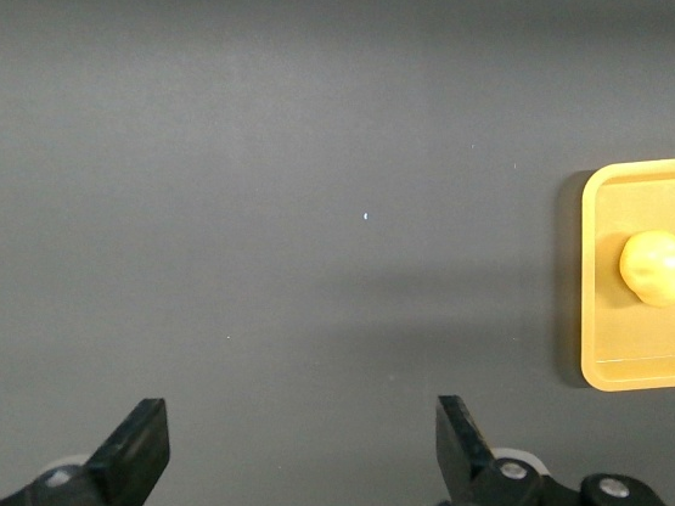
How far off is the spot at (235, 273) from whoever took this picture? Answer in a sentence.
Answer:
Its depth is about 55.6 cm.
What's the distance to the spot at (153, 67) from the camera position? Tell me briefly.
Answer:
Around 51.6 cm.
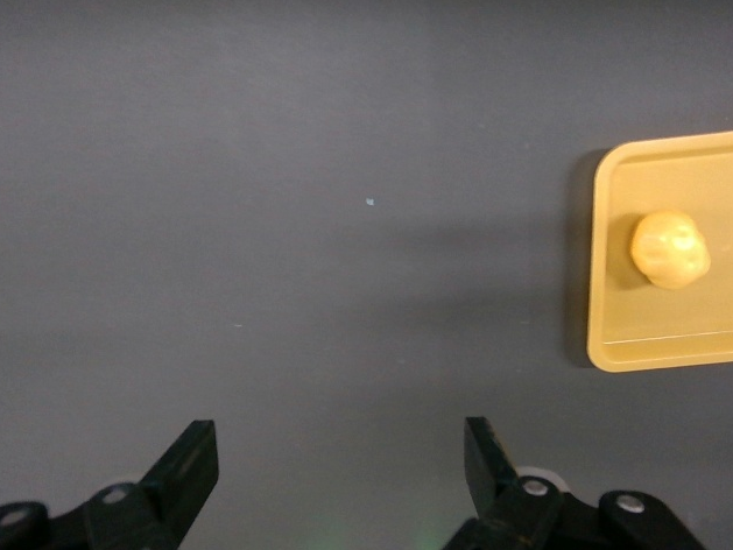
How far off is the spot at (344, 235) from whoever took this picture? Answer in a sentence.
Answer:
Its depth is about 51.6 cm.
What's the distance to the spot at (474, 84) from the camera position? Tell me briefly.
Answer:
Around 46.7 cm.
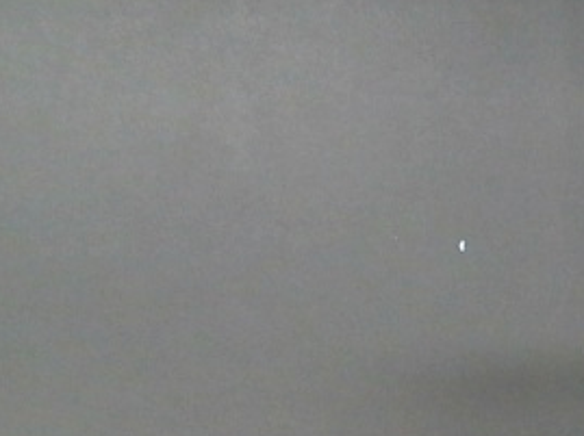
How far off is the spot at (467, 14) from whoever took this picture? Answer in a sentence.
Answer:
Its depth is about 54.7 cm.
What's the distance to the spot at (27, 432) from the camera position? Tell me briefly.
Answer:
Around 60.1 cm.
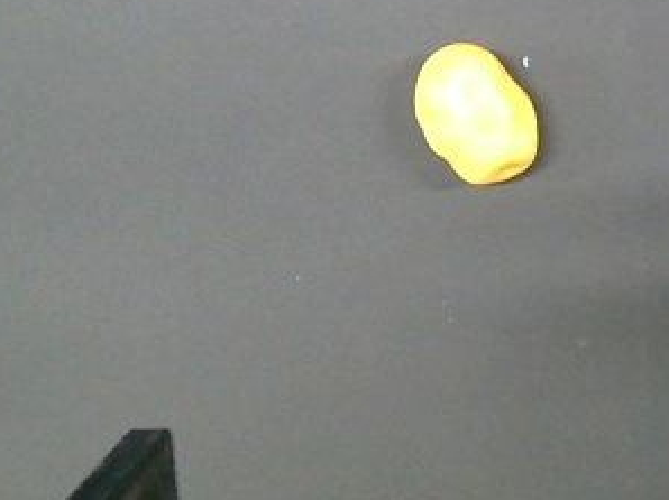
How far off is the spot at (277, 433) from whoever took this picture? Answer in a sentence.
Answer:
Its depth is about 66.8 cm.
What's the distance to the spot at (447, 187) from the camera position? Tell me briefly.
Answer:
Around 59.1 cm.
